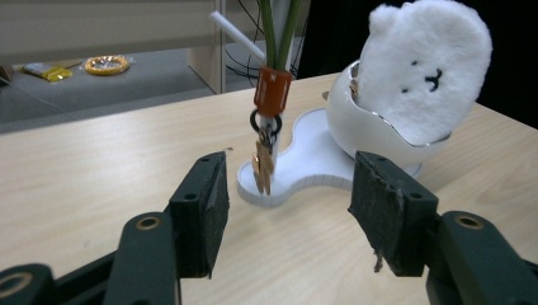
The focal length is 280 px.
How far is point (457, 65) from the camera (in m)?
0.264
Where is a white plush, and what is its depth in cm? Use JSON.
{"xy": [426, 54], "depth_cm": 26.1}
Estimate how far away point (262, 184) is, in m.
0.260
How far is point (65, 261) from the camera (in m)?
0.210
